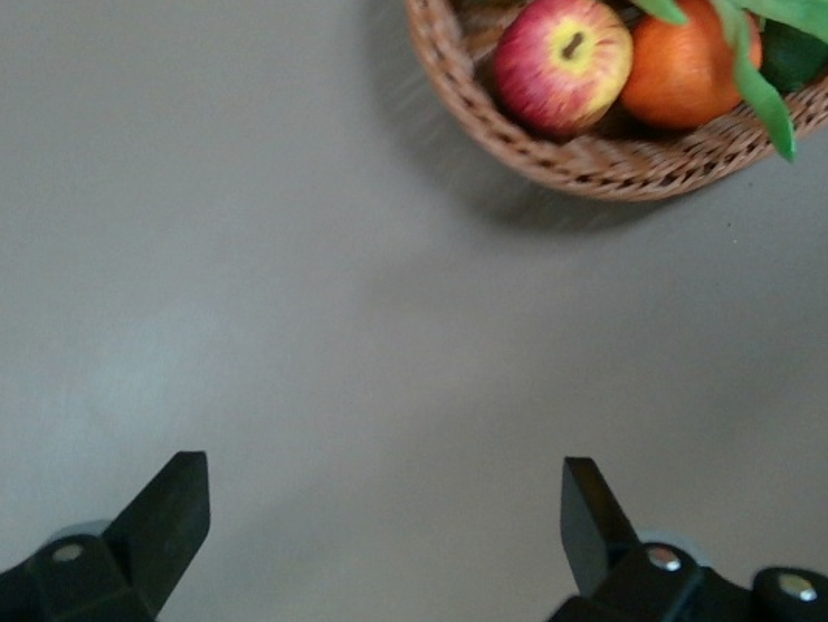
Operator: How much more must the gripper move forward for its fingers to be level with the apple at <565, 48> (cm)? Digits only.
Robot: 15.7
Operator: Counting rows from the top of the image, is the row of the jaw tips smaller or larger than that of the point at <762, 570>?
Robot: smaller
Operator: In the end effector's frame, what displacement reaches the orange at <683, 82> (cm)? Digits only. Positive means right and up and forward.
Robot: 14.6, 14.4, 16.3
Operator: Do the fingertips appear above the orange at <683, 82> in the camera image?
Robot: no
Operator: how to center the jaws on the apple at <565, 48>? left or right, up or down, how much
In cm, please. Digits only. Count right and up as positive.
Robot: 8.3, 15.9
